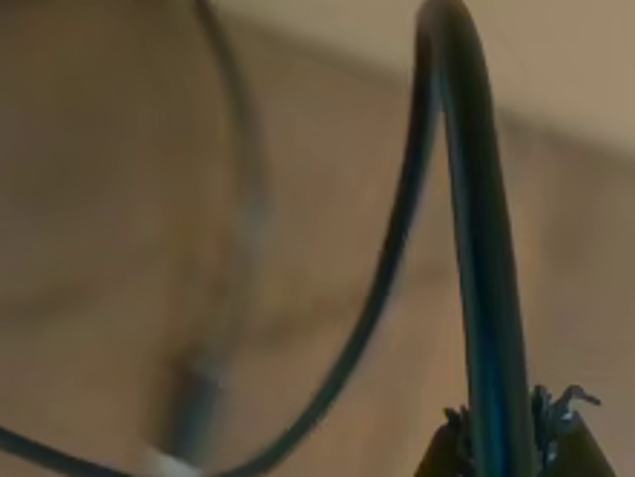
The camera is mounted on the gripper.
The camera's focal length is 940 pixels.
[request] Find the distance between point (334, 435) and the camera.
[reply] 33.3 centimeters
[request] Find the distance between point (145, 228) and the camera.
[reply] 36.1 centimeters
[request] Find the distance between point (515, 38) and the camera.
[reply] 32.2 centimeters
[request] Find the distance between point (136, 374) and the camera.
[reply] 34.3 centimeters
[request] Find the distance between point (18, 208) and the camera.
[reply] 36.6 centimeters
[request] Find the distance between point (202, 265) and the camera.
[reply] 35.5 centimeters
